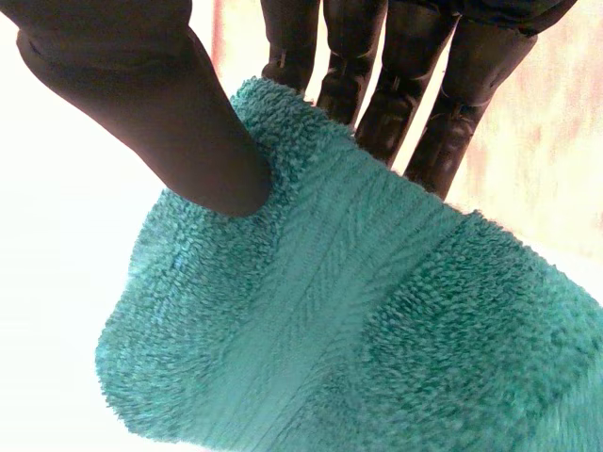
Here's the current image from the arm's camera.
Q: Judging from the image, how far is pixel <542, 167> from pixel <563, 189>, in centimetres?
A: Best guess: 4.5 cm.
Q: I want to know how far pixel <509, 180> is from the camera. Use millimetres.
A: It's about 547 mm away.
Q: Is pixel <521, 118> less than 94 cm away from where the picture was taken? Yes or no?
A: yes
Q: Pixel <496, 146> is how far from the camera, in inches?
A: It's 21.4 in away.
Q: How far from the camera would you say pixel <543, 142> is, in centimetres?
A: Roughly 52.8 cm from the viewpoint.
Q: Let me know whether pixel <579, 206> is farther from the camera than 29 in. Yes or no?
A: no
